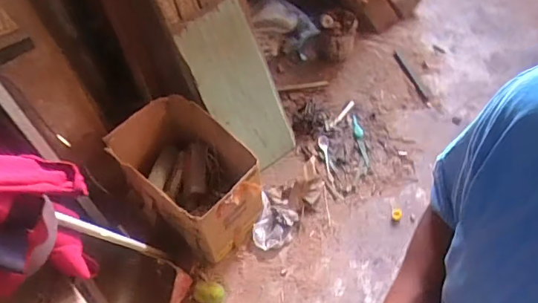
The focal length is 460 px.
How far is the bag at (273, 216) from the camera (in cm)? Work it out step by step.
Endpoints: (267, 190), (267, 250)
Physical span: about 20.9 cm
Span in pixels = 250 - 190 = 60 px
Depth = focal length * physical span / span in pixels = 460 * 20.9 / 60 = 160.2 cm
